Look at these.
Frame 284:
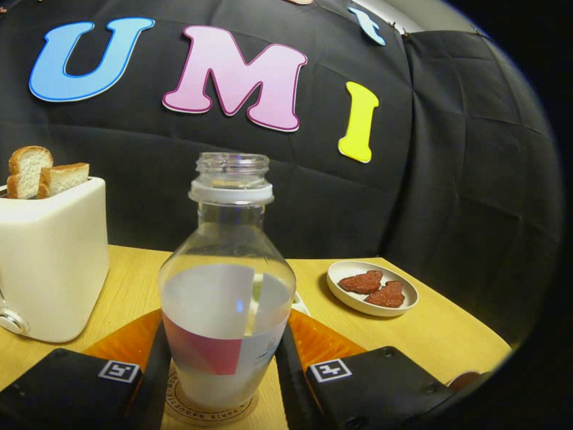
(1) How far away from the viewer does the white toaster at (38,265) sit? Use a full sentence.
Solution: From the lens, the white toaster at (38,265) is about 9.4 cm away.
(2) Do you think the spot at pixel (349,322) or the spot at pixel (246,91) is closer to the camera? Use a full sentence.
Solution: Of the spot at pixel (349,322) and the spot at pixel (246,91), the shallower in depth is the spot at pixel (349,322).
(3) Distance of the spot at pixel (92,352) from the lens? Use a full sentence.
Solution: The spot at pixel (92,352) has a depth from the camera of 5.9 cm.
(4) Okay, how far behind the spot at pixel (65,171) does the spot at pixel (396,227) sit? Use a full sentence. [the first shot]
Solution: Relative to the spot at pixel (65,171), the spot at pixel (396,227) is further back by 78.7 cm.
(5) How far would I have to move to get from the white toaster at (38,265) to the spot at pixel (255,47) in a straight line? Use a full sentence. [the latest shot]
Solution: The white toaster at (38,265) and the spot at pixel (255,47) sit about 66.6 cm from each other.
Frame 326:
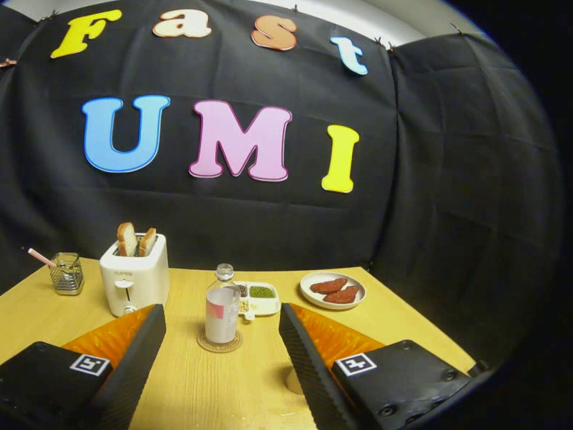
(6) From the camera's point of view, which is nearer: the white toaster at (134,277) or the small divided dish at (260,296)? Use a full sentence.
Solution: Comparing the white toaster at (134,277) and the small divided dish at (260,296), the smaller distance from the camera belongs to the white toaster.
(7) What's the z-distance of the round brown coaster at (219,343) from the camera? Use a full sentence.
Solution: Measured from the camera, the round brown coaster at (219,343) is 36.7 cm away.
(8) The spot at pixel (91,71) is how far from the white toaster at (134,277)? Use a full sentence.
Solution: The estimated distance from the spot at pixel (91,71) to the white toaster at (134,277) is 83.6 cm.
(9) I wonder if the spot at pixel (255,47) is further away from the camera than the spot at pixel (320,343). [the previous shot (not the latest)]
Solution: Yes
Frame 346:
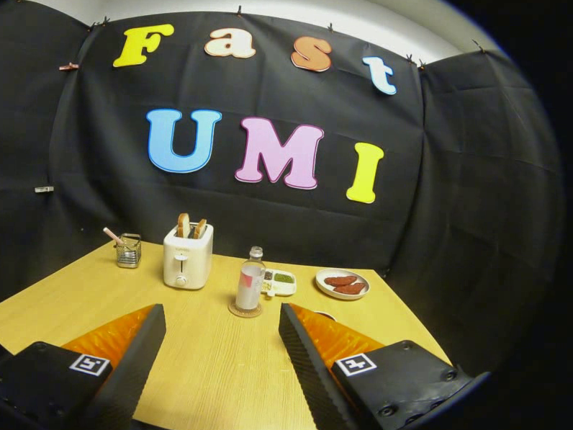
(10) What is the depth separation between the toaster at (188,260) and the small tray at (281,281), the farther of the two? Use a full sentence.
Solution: The camera's distance to the small tray at (281,281) is greater than its distance to the toaster at (188,260) by 16.6 cm.
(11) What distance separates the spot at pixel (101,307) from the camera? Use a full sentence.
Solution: From the viewpoint of this photo, the spot at pixel (101,307) is 39.2 cm away.
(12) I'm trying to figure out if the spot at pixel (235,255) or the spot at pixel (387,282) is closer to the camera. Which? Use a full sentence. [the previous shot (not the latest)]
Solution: Between the spot at pixel (387,282) and the spot at pixel (235,255), the nearer to the camera turns out to be the spot at pixel (235,255).
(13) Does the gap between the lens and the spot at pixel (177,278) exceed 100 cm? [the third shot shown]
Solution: No
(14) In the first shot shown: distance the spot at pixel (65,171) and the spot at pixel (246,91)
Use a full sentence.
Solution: The actual distance between the spot at pixel (65,171) and the spot at pixel (246,91) is close to 46.0 cm.
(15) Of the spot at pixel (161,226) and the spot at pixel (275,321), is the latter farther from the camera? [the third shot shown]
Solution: No
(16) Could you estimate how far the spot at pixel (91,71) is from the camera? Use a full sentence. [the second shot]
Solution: The distance from the camera to the spot at pixel (91,71) is 45.7 cm.
